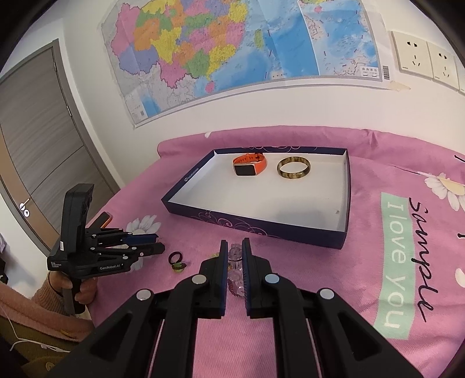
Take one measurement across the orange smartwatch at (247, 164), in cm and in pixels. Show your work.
Physical size ≈ 6.4 cm
Edge pixels: (233, 164), (266, 164)
Size in pixels = 266 - 233 = 33 px
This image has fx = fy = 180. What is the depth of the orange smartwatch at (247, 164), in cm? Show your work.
Depth = focal length * physical size / size in pixels = 180 * 6.4 / 33 = 34.9 cm
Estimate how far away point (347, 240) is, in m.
0.177
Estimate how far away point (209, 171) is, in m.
0.399
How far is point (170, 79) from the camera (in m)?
0.439
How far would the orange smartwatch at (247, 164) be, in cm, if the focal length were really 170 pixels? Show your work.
Depth = focal length * physical size / size in pixels = 170 * 6.4 / 33 = 33.0 cm
